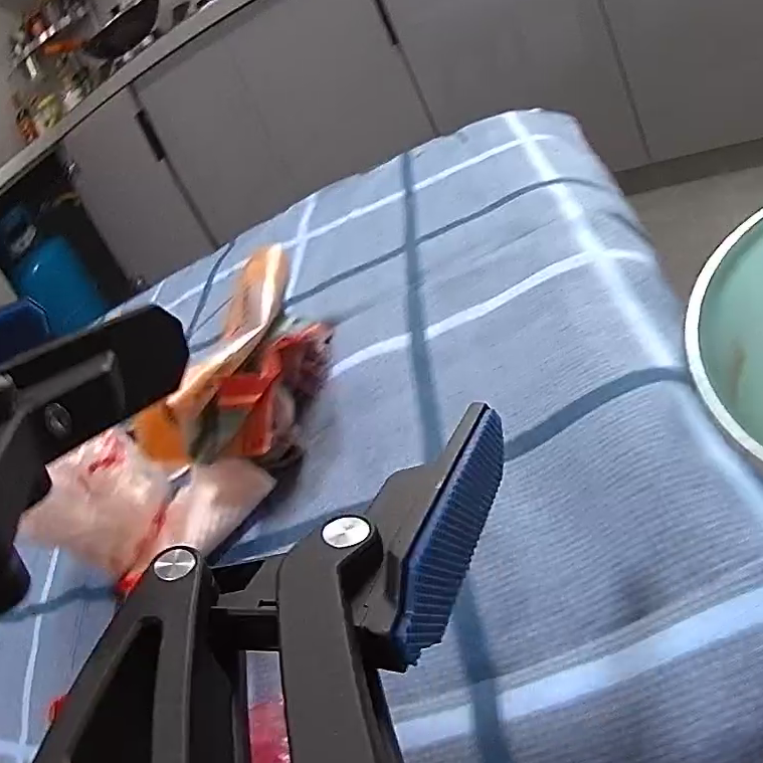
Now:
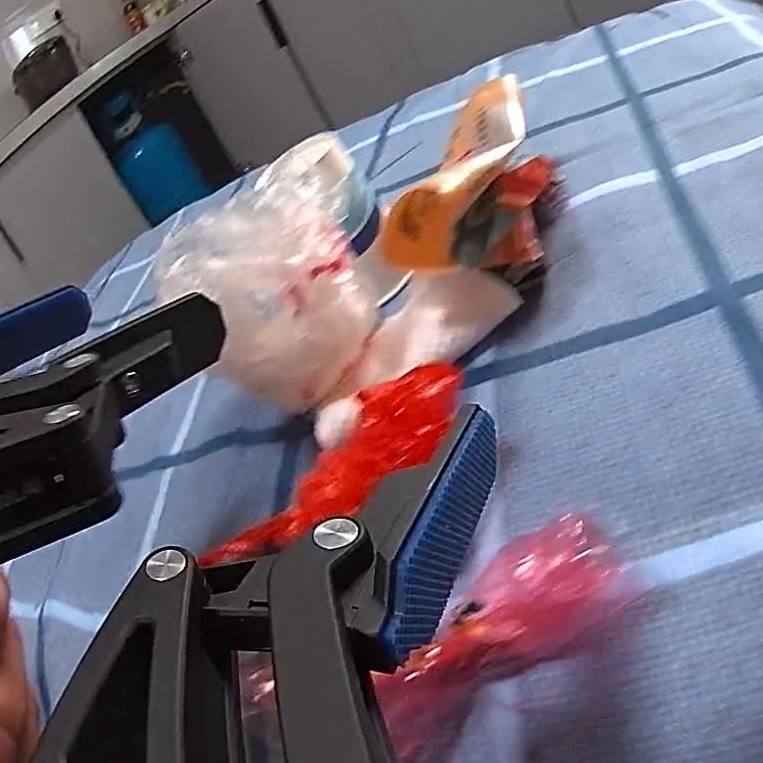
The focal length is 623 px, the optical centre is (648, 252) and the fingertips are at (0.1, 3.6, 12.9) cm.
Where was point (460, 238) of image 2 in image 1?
[202, 435]
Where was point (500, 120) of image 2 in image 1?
[255, 300]
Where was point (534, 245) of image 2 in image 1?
[270, 435]
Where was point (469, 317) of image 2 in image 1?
[233, 497]
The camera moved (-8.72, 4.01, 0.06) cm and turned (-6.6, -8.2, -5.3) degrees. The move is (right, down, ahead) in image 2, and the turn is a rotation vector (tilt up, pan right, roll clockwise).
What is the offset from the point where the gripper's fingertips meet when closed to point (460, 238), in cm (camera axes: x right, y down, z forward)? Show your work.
Match in image 1: (202, 435)
Lens distortion: too large to triangulate
Depth by eye: about 22.2 cm
Right of the camera: about -6.9 cm
Down from the camera: about -0.5 cm
From the fingertips = (right, down, depth) - fingertips = (-6.9, -0.5, 22.2) - (0.1, 3.6, 12.9) = (-7.0, -4.1, 9.3) cm
If I closed now, would that point be between the fingertips? no
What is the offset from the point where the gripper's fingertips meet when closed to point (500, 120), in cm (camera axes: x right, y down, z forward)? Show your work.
Match in image 1: (255, 300)
Lens distortion: too large to triangulate
Depth by eye: about 30.2 cm
Right of the camera: about -7.5 cm
Down from the camera: about -6.7 cm
From the fingertips = (right, down, depth) - fingertips = (-7.5, -6.7, 30.2) - (0.1, 3.6, 12.9) = (-7.6, -10.3, 17.3) cm
If I closed now, would that point be between the fingertips? no
